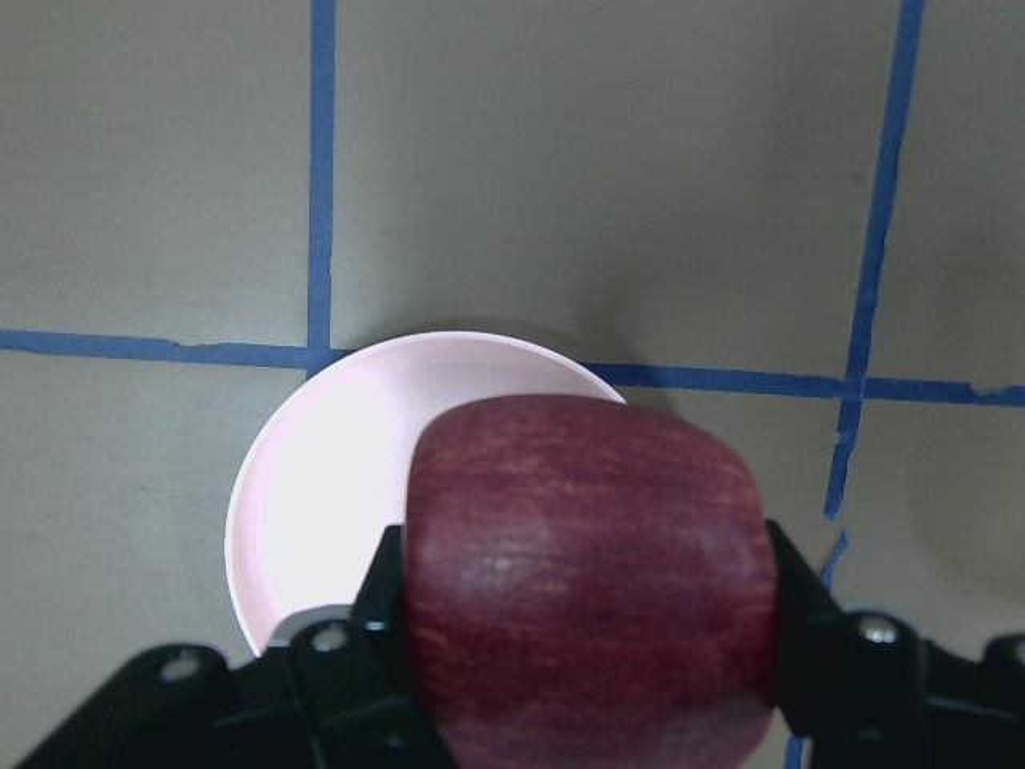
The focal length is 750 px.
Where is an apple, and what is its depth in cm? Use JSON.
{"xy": [588, 583], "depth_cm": 11.4}
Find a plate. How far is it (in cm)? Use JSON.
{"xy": [317, 492], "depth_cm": 33.3}
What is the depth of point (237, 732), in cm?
9.9
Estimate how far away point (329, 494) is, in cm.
33.4
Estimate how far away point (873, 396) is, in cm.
33.9
